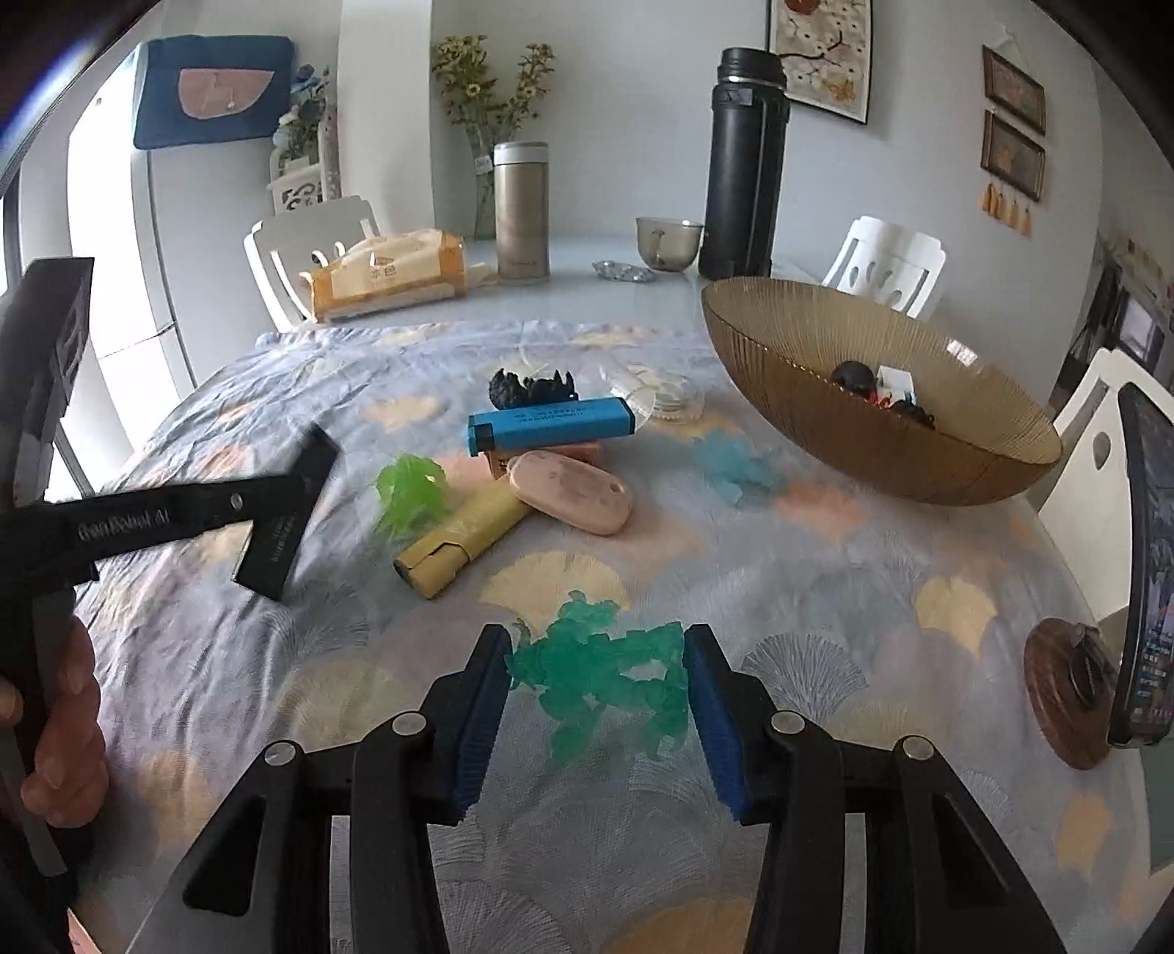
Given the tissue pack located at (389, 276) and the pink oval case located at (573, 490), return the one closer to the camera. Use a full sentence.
For the tissue pack located at (389, 276) versus the pink oval case located at (573, 490), closer to the camera is the pink oval case.
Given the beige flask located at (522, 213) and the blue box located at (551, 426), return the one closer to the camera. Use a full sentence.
For the beige flask located at (522, 213) versus the blue box located at (551, 426), closer to the camera is the blue box.
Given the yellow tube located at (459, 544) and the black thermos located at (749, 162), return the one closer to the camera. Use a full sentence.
For the yellow tube located at (459, 544) versus the black thermos located at (749, 162), closer to the camera is the yellow tube.
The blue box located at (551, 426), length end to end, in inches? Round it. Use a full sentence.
The real-world length of the blue box located at (551, 426) comes to approximately 3 in.
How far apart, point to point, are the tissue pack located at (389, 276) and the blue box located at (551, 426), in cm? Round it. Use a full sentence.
A straight line from the tissue pack located at (389, 276) to the blue box located at (551, 426) would be 39 cm long.
